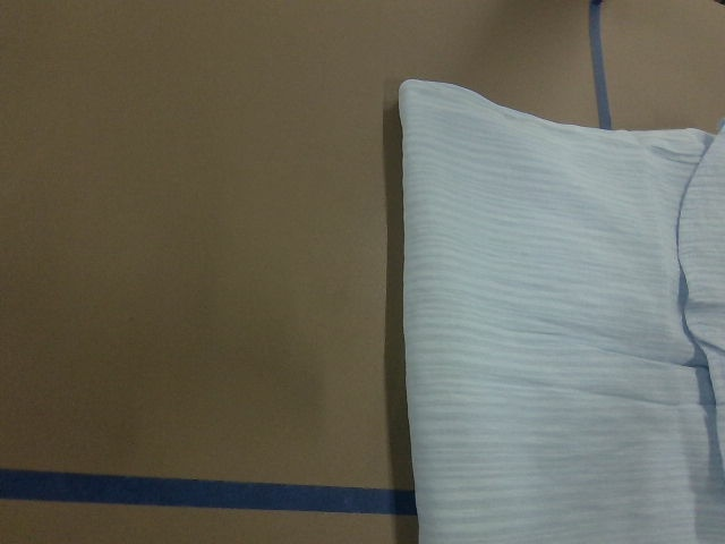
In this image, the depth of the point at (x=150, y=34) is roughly 10.3 inches.
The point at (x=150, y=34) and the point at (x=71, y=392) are 6.9 inches apart.
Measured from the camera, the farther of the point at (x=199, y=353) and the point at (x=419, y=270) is the point at (x=419, y=270).
